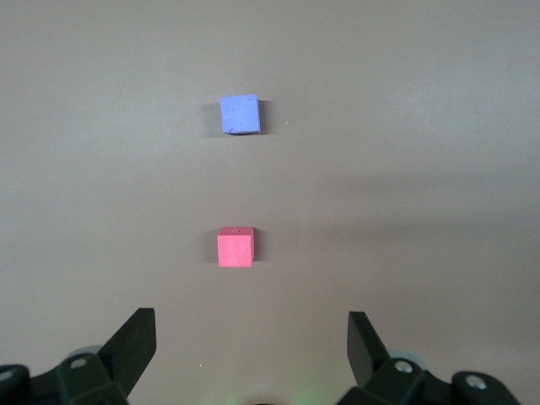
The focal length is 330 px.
How much distance separates the camera from the purple-blue cube at (239, 114)?
Answer:
It's roughly 544mm from the lens.
depth of the pinkish-red cube at (235, 247)
Answer:
It's about 585mm away.
Need depth of pixel (214, 344) from the camera.
Answer:
That's 686mm.
Where along the depth axis is pixel (113, 115), counting from the camera?
Answer:
It's 603mm away.
distance camera pixel (289, 283)
Answer:
About 659mm.
What is the distance between the camera and pixel (221, 141)?
Answer:
Its depth is about 610mm.
